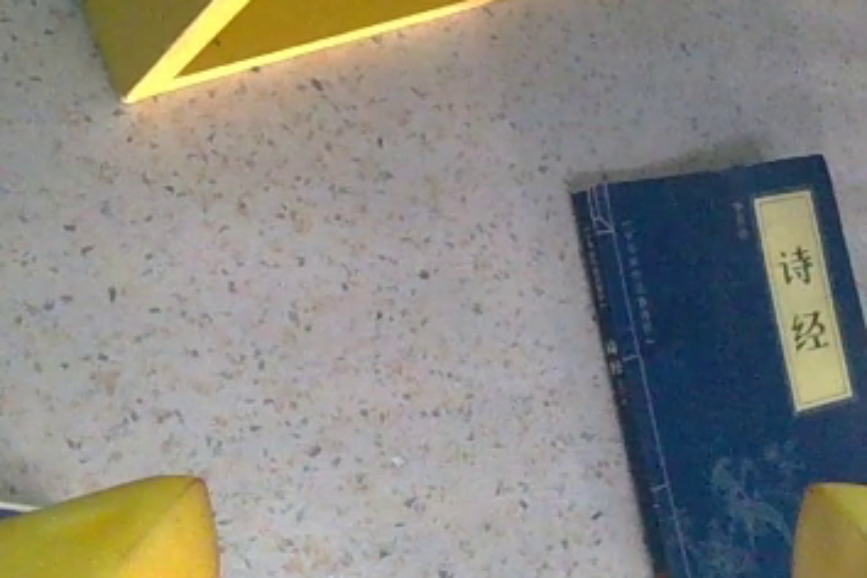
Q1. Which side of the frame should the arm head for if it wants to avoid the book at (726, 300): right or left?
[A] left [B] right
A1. A

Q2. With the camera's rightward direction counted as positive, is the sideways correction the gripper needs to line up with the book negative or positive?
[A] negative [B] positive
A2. B

